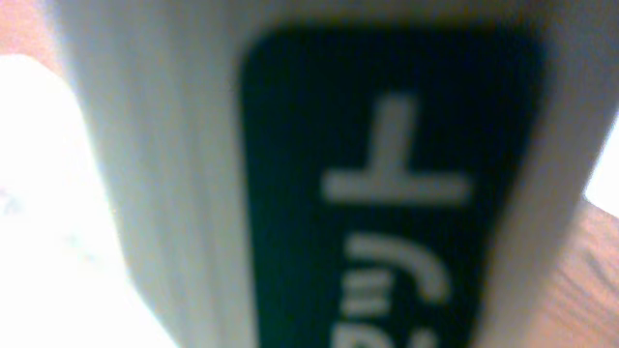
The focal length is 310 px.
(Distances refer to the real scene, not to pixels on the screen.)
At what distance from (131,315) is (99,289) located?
46 millimetres

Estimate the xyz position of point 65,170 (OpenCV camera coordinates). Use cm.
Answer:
(-28.3, -0.2, 36.5)

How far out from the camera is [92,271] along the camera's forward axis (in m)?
0.341

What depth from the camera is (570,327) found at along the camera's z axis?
14.12 inches

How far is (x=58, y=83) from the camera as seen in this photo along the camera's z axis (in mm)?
390

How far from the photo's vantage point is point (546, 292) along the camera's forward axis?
36.6cm

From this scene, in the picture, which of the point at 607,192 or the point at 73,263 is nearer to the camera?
the point at 73,263

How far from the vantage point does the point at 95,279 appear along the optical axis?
339 mm

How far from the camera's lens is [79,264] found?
0.342 meters

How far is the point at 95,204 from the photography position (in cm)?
35.8

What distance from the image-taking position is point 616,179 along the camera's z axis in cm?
34.3

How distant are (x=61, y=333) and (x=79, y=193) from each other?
5.81 inches

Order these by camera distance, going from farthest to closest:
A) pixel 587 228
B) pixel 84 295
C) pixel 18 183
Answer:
pixel 587 228 → pixel 18 183 → pixel 84 295

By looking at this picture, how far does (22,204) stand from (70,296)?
0.394 ft

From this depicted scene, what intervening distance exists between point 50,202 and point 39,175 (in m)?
0.037

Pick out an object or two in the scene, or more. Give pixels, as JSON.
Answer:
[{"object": "dark printed label", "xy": [387, 194]}, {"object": "small box", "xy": [165, 194]}]

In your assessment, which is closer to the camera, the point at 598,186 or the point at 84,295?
the point at 84,295

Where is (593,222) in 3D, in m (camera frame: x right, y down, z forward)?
(0.359, 0.063, 0.389)
